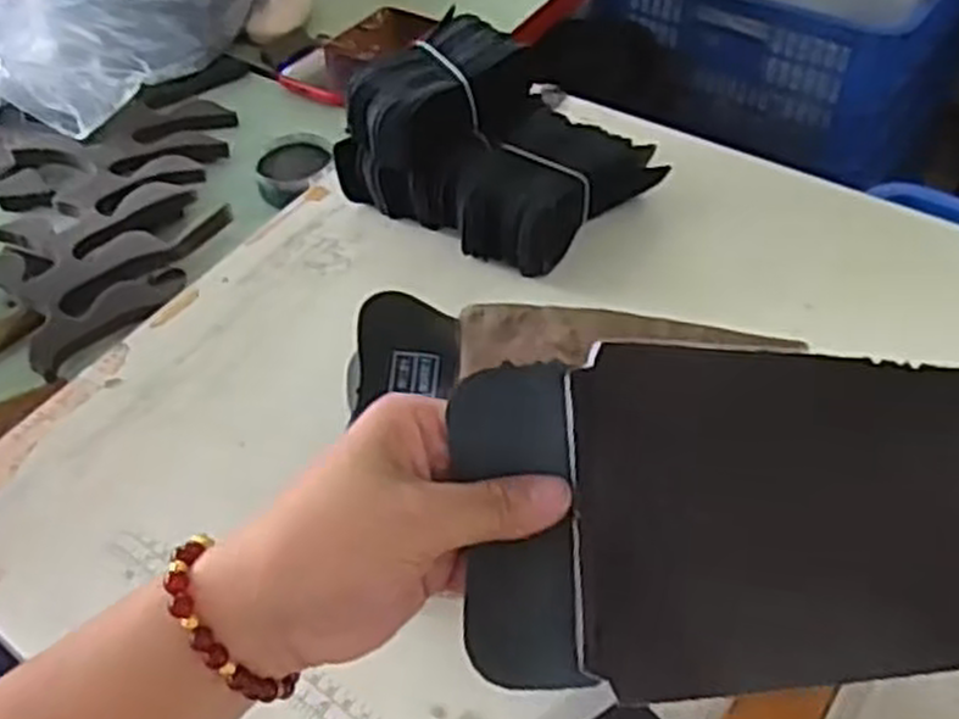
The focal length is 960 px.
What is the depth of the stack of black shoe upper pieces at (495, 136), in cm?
62.8
